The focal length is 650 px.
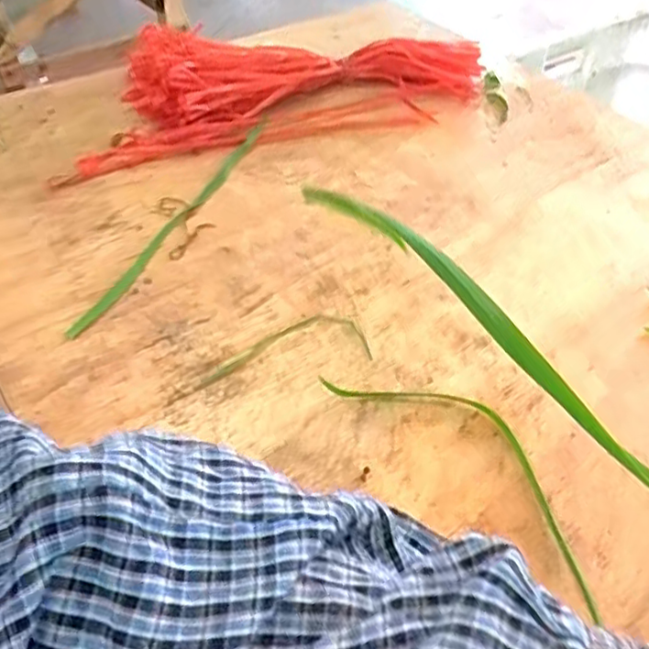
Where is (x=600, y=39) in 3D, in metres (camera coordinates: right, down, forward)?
(0.423, -0.435, 0.994)

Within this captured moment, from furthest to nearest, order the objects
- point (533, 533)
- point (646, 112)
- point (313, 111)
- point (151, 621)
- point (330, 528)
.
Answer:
point (646, 112)
point (313, 111)
point (533, 533)
point (330, 528)
point (151, 621)

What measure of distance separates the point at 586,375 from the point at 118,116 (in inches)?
18.72

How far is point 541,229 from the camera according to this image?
1.669 ft

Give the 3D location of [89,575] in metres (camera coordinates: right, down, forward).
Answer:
(-0.057, 0.060, 0.156)

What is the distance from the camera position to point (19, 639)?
0.144 meters

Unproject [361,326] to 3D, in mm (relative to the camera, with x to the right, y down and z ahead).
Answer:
(24, 1, 422)

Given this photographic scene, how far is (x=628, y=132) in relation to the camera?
624 millimetres

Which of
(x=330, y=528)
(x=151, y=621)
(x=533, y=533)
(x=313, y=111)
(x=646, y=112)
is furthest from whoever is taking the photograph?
(x=646, y=112)

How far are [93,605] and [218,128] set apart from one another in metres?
0.461

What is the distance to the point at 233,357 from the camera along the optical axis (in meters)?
0.402

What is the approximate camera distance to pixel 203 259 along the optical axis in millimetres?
462

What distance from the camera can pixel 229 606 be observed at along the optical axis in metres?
0.160

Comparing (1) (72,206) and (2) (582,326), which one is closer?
(2) (582,326)

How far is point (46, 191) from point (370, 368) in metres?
0.286

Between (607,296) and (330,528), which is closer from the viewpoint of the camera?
(330,528)

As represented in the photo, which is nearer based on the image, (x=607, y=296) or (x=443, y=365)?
(x=443, y=365)

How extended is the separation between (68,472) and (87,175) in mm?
408

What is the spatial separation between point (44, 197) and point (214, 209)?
4.96 inches

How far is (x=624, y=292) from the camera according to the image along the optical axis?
0.463 meters

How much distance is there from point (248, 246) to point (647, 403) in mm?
285

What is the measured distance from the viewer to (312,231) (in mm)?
483

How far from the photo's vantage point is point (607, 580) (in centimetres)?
31.6
